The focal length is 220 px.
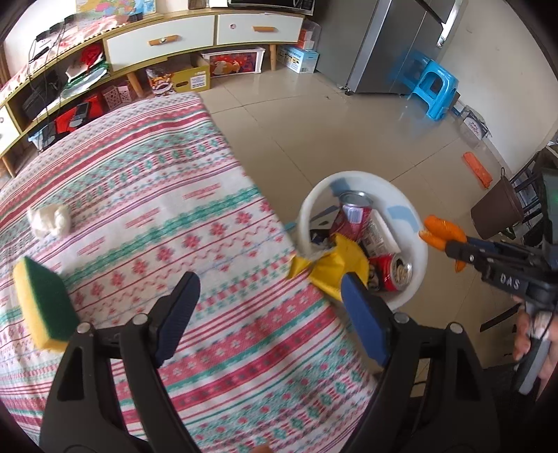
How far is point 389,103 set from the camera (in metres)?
1.11

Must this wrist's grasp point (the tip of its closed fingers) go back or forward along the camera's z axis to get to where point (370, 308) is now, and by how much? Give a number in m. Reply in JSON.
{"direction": "back", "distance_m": 0.055}

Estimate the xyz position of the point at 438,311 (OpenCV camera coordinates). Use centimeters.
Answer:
(57.0, 31.1, 50.4)

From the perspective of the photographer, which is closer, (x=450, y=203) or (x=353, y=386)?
(x=353, y=386)

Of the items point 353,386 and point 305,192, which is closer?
point 353,386

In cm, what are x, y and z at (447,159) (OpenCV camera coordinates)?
(108.8, -36.5, 94.1)

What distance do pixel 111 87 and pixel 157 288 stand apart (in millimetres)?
1061

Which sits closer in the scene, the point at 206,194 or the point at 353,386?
the point at 353,386

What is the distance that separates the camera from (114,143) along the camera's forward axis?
22.7 centimetres

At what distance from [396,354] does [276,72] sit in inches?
52.00

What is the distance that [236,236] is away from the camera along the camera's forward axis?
0.20 meters

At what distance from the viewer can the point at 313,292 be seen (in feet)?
0.60

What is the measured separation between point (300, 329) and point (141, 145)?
27.6cm

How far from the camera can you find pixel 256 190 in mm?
229

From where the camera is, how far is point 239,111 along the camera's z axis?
78.2cm

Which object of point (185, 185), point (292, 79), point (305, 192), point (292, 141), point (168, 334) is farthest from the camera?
point (292, 79)

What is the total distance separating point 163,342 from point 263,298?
0.12 meters

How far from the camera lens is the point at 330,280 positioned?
7.47 inches

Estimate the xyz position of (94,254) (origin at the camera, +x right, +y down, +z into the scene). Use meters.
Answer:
(-0.176, 0.036, 0.160)

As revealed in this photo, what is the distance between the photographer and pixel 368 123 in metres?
0.90

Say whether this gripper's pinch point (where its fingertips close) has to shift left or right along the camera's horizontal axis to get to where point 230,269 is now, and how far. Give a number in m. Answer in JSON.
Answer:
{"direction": "left", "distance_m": 0.034}

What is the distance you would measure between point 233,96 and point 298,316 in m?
0.94

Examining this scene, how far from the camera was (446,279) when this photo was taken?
566 millimetres

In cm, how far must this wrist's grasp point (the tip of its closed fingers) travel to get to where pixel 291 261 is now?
6.9

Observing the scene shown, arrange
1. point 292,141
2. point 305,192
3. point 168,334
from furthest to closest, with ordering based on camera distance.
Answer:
point 292,141 > point 305,192 > point 168,334

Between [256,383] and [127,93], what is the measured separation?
1.13 meters

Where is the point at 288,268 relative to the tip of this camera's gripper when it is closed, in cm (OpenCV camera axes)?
(1.7, 1.0, 6.2)
